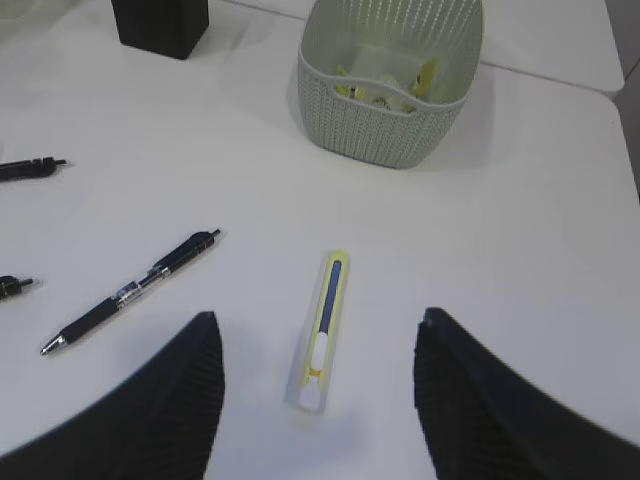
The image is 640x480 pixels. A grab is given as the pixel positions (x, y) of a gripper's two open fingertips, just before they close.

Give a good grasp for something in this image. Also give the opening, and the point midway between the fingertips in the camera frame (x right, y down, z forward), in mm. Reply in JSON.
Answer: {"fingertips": [[299, 317], [349, 328]], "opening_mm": 38, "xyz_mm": [3, 76, 365]}

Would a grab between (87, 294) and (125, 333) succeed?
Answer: Yes

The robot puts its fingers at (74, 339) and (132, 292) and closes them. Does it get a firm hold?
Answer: No

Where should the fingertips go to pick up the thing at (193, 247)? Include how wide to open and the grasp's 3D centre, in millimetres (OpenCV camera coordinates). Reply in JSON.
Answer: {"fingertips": [[124, 282], [142, 307]], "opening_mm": 26, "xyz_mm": [-137, 54, 360]}

